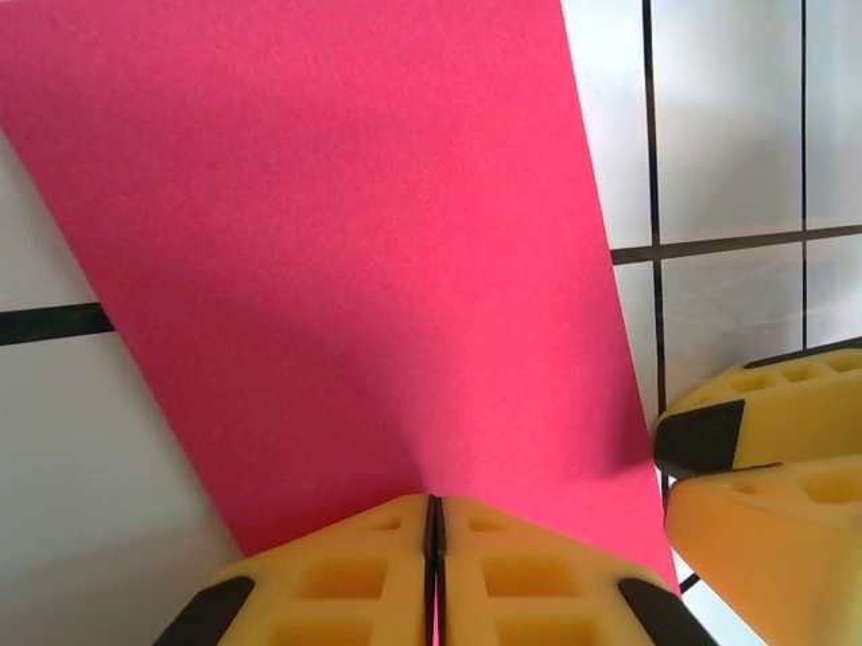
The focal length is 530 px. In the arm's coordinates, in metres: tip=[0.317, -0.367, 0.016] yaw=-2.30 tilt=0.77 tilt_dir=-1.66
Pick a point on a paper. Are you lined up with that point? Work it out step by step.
Paper: at (336, 256)
Going straight down, the gripper lands at: (414, 508)
Gap right in the picture ≈ -0.017 m
Gap up in the picture ≈ 0.046 m
Picture right, in the arm's axes = (cos(yaw), sin(yaw)) = (cos(-2.30), sin(-2.30)) = (-0.666, -0.746)
Picture up, in the arm's axes = (-sin(yaw), cos(yaw)) = (0.746, -0.666)
Move = gap right × picture right + gap up × picture up = -0.017 × (-0.666, -0.746) + 0.046 × (0.746, -0.666) = (0.046, -0.018) m
Target = tip + move = (0.317, -0.367) + (0.046, -0.018) = (0.363, -0.385) m
Length of the move = √(0.046² + (-0.018)²) = 0.049 m
Lined up (within 0.02 m)? 0.049 ≥ 0.02, so no
